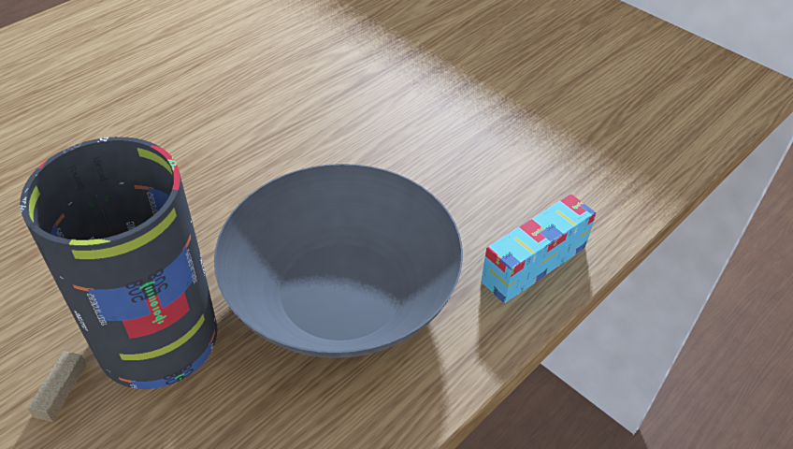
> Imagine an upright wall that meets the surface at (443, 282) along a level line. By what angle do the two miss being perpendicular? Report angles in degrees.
52
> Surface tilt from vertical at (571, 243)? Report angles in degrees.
0
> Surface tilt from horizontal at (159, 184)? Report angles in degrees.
90
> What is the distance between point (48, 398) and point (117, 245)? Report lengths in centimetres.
18.5
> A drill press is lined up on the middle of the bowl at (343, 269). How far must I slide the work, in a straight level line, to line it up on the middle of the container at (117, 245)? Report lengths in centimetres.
16.5
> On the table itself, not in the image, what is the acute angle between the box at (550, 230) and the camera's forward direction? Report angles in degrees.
50
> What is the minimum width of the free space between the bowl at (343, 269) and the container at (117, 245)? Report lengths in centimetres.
0.7
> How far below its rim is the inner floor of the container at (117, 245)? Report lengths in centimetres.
17.6
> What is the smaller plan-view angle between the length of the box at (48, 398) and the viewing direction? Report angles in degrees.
11
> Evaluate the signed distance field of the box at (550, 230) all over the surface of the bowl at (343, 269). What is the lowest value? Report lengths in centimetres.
2.7
